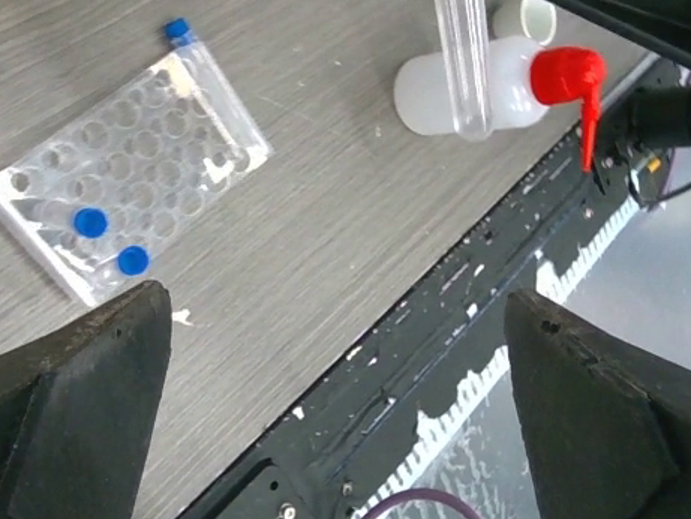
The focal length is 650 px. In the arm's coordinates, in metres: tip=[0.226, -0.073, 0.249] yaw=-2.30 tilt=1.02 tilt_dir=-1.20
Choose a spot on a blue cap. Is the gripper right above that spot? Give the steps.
Blue cap: at (87, 221)
Going straight down, the gripper lands at: (118, 257)
Gap right in the image ≈ -0.014 m
Gap up in the image ≈ 0.016 m
Image right, in the arm's axes = (cos(yaw), sin(yaw)) = (cos(-2.30), sin(-2.30)) = (-0.666, -0.746)
Image up, in the arm's axes = (-sin(yaw), cos(yaw)) = (0.746, -0.666)
Move = gap right * image right + gap up * image up = -0.014 * (-0.666, -0.746) + 0.016 * (0.746, -0.666) = (0.021, 0.000) m
New position = tip + move = (0.226, -0.073) + (0.021, 0.000) = (0.247, -0.073) m
Distance to move = sqrt(0.021^2 + 0.000^2) = 0.021 m
Lined up (within 0.02 m)? 0.021 >= 0.02, so no
